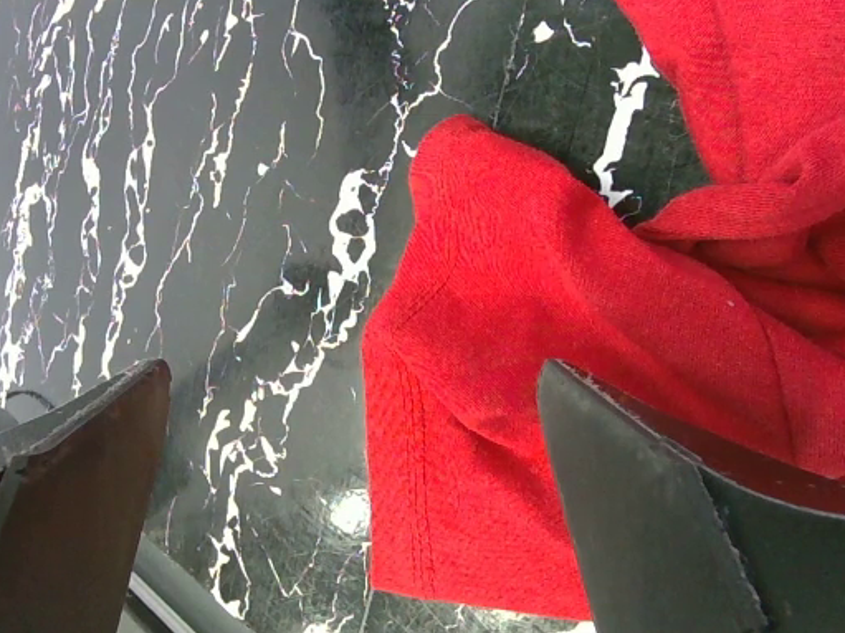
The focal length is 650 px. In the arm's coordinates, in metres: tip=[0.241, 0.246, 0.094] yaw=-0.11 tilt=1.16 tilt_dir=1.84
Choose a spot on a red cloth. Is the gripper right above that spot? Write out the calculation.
Red cloth: at (728, 311)
Going straight down, the gripper lands at: (469, 379)
Error right in the picture ~ 0.070 m
Error up in the picture ~ 0.013 m
Picture right, in the arm's axes = (cos(yaw), sin(yaw)) = (cos(-0.11), sin(-0.11)) = (0.994, -0.110)
Picture up, in the arm's axes = (-sin(yaw), cos(yaw)) = (0.110, 0.994)
Move = error right * picture right + error up * picture up = 0.070 * (0.994, -0.110) + 0.013 * (0.110, 0.994) = (0.071, 0.005) m
Target = tip + move = (0.241, 0.246) + (0.071, 0.005) = (0.312, 0.251) m
Length of the move = sqrt(0.071**2 + 0.005**2) = 0.071 m
Lined up (within 0.02 m)? 0.071 >= 0.02, so no
